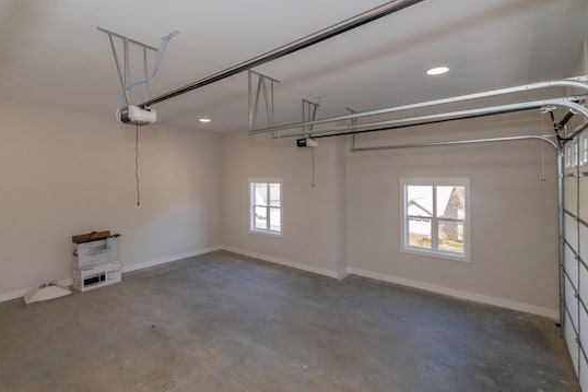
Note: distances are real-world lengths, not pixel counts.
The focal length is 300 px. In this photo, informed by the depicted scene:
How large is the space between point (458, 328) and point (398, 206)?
1945 mm

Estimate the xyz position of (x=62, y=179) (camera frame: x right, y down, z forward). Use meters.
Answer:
(-3.71, -0.26, 4.49)

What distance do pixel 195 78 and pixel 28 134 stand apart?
10.1ft

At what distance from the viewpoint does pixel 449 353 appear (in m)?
3.06

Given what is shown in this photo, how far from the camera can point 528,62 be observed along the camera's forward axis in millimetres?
2961

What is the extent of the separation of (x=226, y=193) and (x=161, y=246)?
197cm

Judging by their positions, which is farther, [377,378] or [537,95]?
[537,95]

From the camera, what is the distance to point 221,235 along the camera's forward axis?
7.17 meters

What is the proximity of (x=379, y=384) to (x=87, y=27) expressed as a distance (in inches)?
141

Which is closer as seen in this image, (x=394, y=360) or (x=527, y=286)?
(x=394, y=360)

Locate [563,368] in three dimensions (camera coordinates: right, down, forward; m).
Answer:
(2.42, 1.57, 2.86)

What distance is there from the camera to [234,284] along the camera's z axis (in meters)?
4.82

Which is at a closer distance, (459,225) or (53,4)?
(53,4)

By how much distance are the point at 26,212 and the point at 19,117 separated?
139cm

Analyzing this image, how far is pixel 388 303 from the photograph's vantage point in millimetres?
4225

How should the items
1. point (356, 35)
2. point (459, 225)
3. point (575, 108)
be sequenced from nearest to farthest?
point (575, 108) < point (356, 35) < point (459, 225)

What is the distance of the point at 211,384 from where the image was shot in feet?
8.02

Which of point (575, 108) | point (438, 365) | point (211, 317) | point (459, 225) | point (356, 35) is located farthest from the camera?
point (459, 225)

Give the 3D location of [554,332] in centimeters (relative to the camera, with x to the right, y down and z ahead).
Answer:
(288, 152, 351)

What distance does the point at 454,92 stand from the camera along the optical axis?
3.84 metres

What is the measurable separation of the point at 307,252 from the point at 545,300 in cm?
338

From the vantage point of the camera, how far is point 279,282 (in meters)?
4.98

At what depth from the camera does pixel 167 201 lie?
19.6 ft
